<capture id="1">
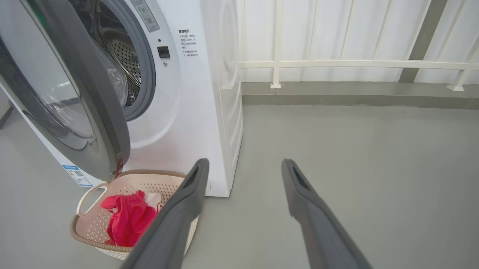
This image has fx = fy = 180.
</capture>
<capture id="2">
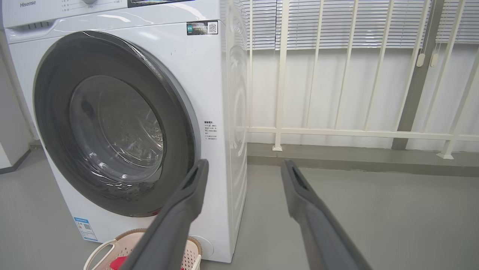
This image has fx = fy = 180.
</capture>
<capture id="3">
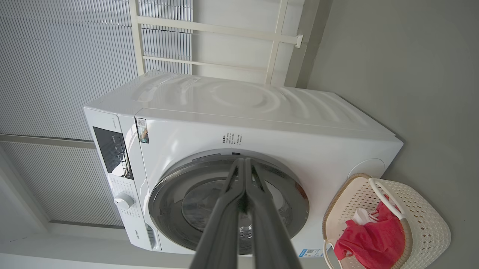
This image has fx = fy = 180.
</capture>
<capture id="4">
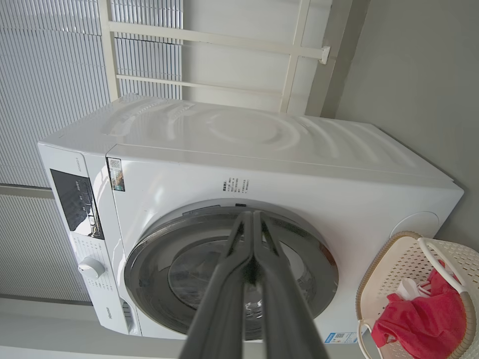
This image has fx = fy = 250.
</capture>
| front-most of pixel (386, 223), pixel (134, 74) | Pixel (386, 223) |
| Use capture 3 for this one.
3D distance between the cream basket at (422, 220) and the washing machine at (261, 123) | 40 centimeters |
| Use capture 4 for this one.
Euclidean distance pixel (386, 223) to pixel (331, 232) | 11 centimeters |
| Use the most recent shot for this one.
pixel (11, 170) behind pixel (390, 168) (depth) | 93 centimeters |
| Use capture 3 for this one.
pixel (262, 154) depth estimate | 46 centimeters |
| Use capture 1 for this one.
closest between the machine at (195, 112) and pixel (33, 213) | The machine at (195, 112) |
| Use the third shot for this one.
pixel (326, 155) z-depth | 48 centimeters |
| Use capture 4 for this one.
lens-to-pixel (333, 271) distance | 49 centimeters |
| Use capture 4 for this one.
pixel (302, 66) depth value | 127 centimeters |
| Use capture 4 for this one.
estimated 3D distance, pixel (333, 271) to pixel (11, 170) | 185 centimeters |
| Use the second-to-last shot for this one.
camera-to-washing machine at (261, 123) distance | 47 centimeters |
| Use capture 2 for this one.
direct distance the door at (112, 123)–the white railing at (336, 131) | 130 centimeters |
